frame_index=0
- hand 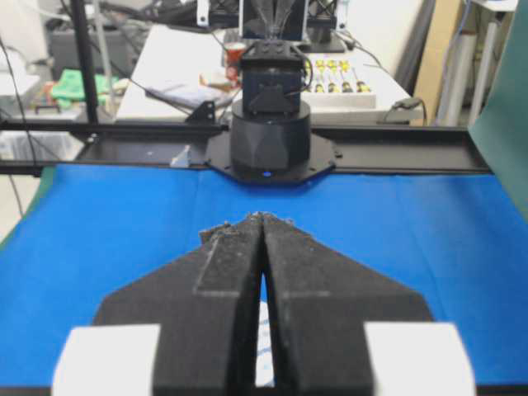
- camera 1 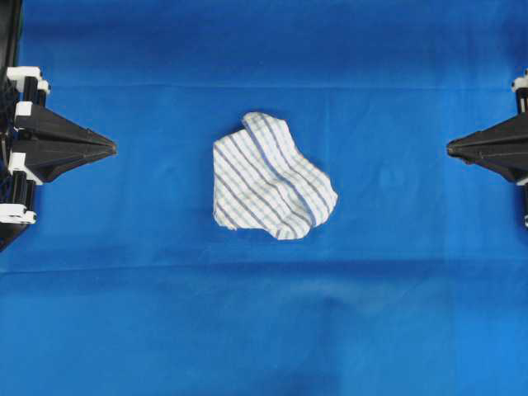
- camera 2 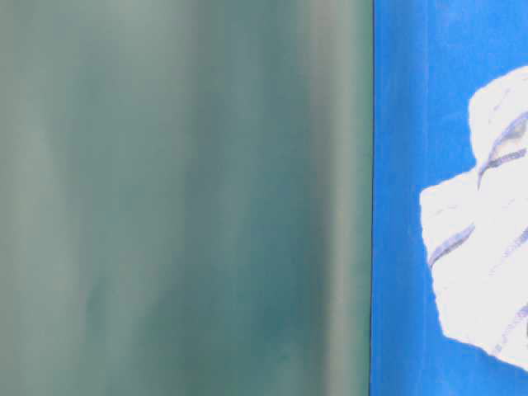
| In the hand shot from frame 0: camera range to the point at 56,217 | 687 millimeters. |
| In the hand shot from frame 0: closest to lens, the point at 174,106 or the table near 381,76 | The point at 174,106. |
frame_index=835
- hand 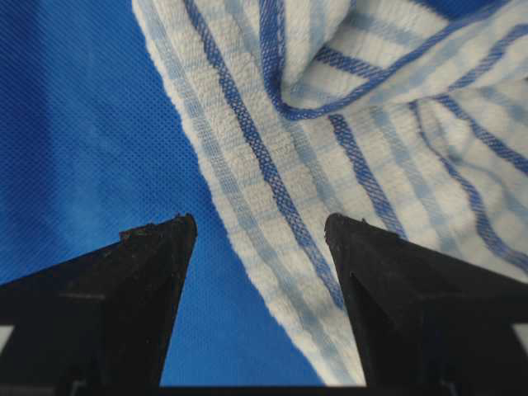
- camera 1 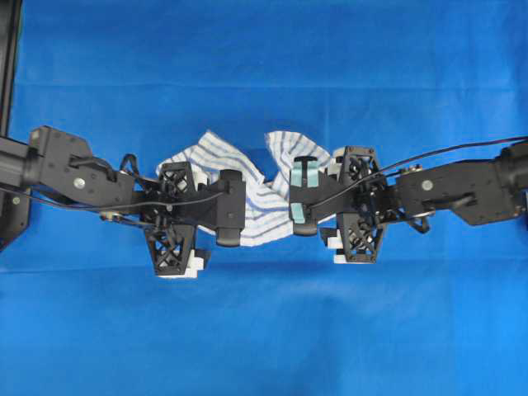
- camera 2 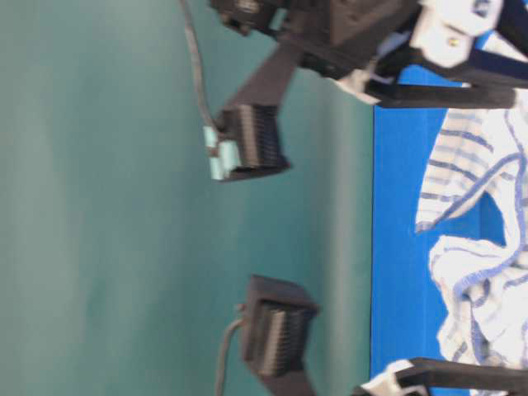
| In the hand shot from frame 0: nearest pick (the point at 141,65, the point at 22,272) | The point at 22,272. |
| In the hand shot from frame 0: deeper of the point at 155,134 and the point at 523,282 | The point at 155,134. |
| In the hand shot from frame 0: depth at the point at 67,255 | 620 millimeters. |
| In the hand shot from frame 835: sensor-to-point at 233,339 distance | 191 millimeters. |
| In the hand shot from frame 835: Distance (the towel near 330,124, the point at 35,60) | 97 millimeters. |
